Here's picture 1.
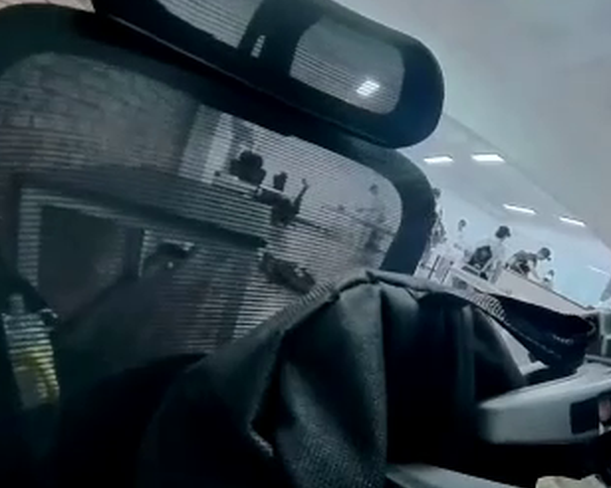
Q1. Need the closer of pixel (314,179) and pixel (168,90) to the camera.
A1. Pixel (168,90).

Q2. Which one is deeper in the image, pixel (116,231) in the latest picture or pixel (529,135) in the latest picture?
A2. Pixel (529,135) in the latest picture.

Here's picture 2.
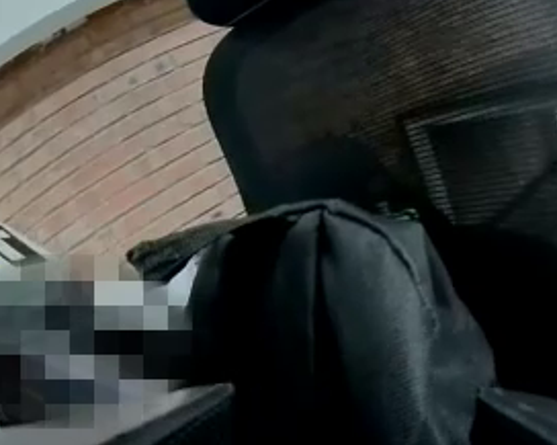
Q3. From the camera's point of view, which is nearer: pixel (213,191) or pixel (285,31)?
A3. Pixel (285,31).

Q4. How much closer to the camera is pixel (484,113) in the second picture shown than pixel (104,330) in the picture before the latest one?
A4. 4.3 cm.

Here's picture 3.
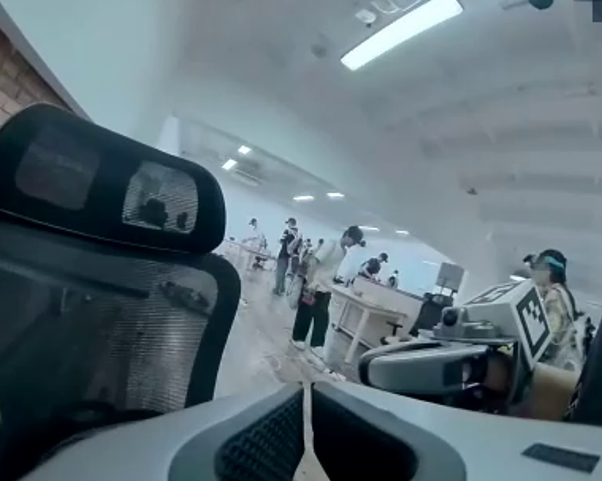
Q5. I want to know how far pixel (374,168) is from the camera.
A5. ~349.0 cm.

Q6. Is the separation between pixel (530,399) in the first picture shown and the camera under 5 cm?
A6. Nope.

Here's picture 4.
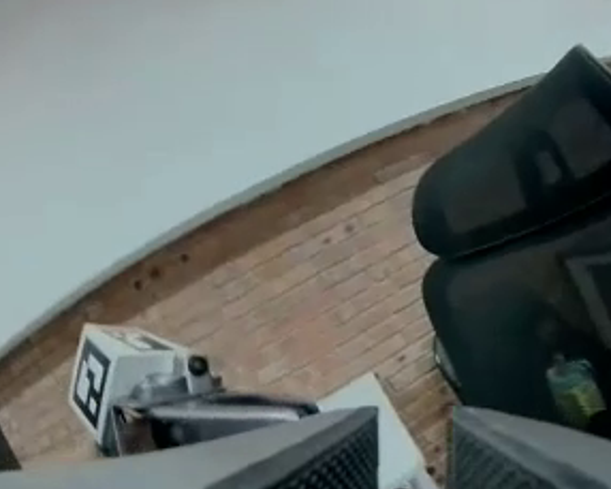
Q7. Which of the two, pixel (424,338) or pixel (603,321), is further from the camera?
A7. Pixel (424,338).

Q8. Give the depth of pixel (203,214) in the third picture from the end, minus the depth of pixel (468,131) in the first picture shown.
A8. -194.0 cm.

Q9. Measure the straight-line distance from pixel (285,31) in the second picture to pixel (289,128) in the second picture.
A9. ~10.0 cm.

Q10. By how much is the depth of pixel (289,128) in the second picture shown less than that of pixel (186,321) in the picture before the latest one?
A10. 6.1 cm.

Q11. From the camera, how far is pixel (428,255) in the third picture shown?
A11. ~422.7 cm.

